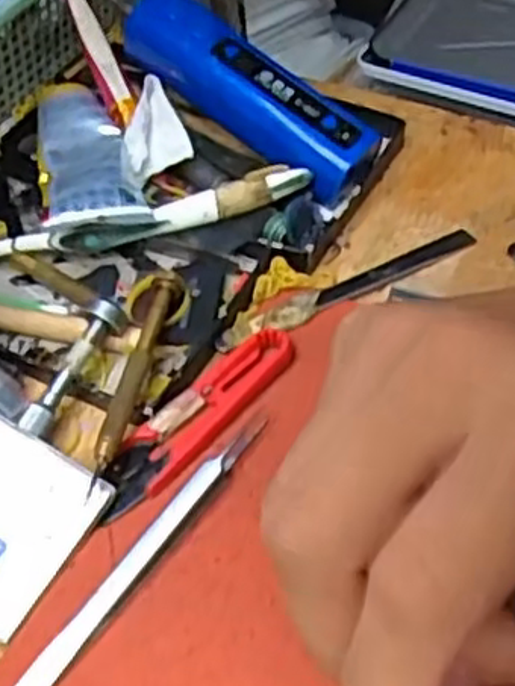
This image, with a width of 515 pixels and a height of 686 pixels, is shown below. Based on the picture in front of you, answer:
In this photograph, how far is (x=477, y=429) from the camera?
0.607 ft

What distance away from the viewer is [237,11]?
47.8cm

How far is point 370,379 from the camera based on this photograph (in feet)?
0.679

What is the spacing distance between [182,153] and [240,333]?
95 mm

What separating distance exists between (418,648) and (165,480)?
0.597 feet

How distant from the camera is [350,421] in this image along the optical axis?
0.652ft

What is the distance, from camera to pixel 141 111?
1.402ft

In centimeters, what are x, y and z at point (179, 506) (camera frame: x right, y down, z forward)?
(-2.8, 5.8, 33.9)

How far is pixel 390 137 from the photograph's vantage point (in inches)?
18.00

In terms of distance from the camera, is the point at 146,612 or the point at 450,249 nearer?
the point at 146,612

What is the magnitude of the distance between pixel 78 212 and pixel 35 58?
147 millimetres

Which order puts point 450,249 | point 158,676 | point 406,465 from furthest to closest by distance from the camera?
point 450,249, point 158,676, point 406,465

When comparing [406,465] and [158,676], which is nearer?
[406,465]

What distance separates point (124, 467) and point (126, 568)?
42 mm

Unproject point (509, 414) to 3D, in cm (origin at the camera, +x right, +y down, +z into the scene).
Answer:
(4.8, 1.3, 18.1)

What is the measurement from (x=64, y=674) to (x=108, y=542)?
0.155 ft

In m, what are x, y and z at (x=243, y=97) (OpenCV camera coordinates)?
(-0.006, -0.112, 0.427)

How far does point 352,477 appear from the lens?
19.1 centimetres

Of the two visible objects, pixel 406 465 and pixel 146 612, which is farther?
pixel 146 612

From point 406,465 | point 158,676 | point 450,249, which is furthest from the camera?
point 450,249

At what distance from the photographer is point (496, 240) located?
41.9 centimetres

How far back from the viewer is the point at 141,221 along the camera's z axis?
398mm

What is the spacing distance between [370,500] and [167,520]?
6.30 inches
